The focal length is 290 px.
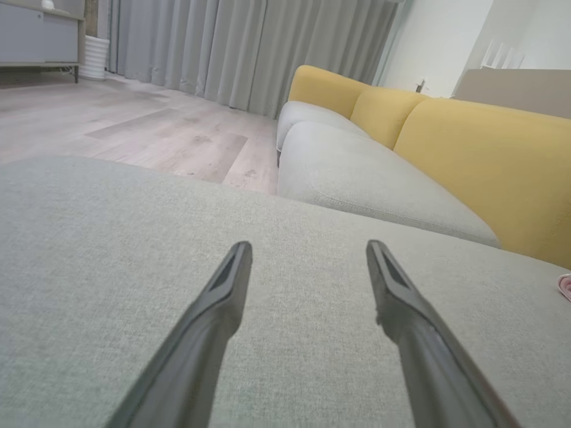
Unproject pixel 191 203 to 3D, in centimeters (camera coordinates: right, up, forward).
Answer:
(-11.3, 1.3, 36.0)

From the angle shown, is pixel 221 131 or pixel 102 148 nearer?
pixel 102 148

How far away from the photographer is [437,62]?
2.014m

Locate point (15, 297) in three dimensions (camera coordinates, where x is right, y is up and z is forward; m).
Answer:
(-0.173, -0.054, 0.190)

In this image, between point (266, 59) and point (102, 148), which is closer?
point (102, 148)

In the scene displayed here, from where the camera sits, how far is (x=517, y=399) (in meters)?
0.202

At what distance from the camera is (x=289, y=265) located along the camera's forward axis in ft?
0.933

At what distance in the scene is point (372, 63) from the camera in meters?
3.380

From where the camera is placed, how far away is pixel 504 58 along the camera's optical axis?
1.601m

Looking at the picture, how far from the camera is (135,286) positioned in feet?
0.717

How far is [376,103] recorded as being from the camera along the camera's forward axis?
6.998 feet

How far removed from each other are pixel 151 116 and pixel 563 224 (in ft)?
7.650

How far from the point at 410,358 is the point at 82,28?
3162 millimetres

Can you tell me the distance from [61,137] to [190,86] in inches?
91.90

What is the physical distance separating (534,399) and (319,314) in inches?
7.33

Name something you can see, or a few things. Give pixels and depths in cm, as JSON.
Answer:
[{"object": "yellow backrest", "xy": [521, 161], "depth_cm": 77.6}]

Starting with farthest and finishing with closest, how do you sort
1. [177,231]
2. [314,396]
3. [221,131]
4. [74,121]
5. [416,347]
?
[221,131], [74,121], [177,231], [314,396], [416,347]

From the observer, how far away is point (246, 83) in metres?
3.440
